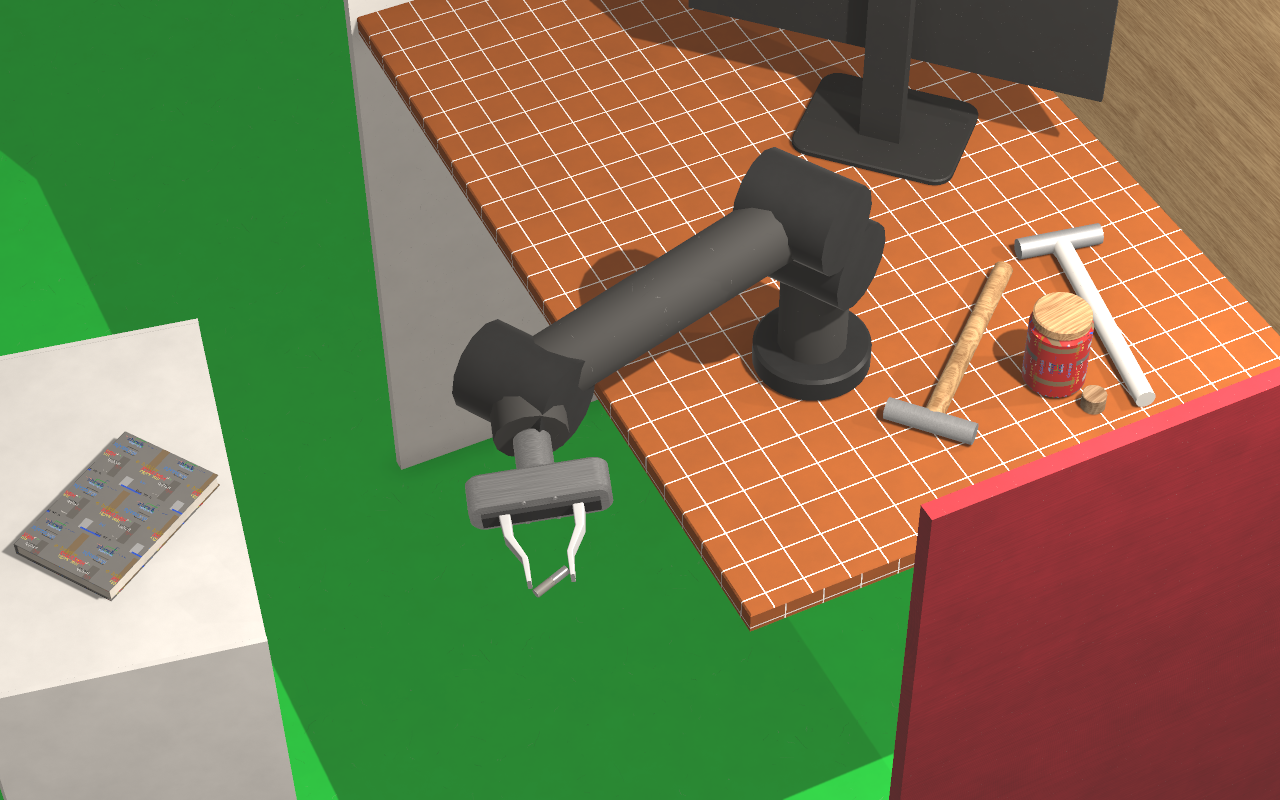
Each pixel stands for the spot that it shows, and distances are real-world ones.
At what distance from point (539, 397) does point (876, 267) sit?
46.7cm

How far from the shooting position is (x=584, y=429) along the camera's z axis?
4.355 m

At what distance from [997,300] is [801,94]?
0.474 m

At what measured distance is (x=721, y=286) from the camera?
2876 millimetres

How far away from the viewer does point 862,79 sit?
3493 millimetres

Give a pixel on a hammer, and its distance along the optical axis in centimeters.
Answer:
(1091, 295), 318.1 centimeters

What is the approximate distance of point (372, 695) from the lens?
13.046 ft

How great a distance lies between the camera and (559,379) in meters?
2.819

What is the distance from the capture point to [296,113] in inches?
193.84

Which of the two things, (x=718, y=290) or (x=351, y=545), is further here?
(x=351, y=545)

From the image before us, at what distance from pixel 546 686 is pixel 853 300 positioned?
1192 millimetres

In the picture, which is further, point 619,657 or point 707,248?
point 619,657

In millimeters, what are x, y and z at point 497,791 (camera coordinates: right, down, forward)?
(-213, 585, 3853)

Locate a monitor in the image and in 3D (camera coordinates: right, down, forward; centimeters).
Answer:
(938,34), at (38.0, -46.5, 328.5)

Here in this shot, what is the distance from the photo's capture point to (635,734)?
3922 mm

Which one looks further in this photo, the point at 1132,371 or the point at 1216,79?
the point at 1216,79

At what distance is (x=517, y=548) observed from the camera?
2763 mm

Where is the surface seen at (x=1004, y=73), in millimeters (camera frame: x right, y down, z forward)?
(465, -416, 3290)

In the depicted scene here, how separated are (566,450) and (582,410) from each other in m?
1.423
